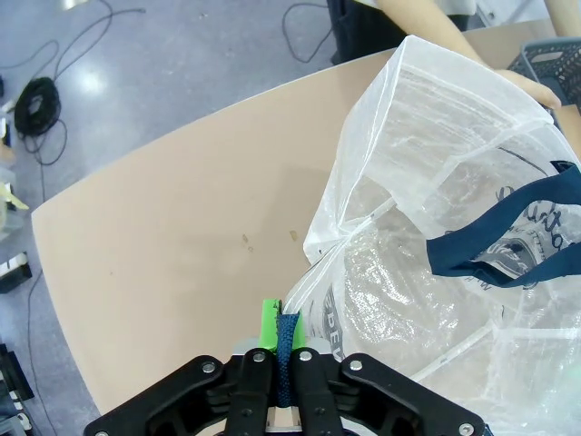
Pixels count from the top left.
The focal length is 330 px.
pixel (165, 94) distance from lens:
53.5 inches
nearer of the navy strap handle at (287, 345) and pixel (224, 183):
the navy strap handle at (287, 345)
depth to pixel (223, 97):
52.8 inches
